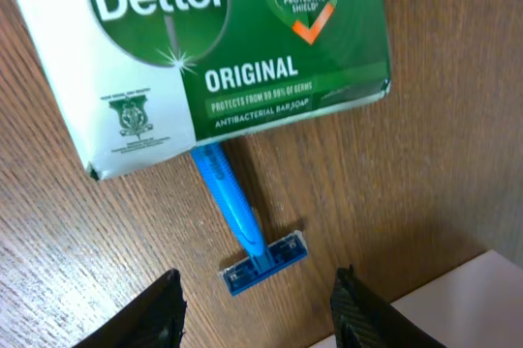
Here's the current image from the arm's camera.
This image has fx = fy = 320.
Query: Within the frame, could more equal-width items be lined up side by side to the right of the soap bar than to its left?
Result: Yes.
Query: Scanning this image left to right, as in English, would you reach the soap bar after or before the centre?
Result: Before.
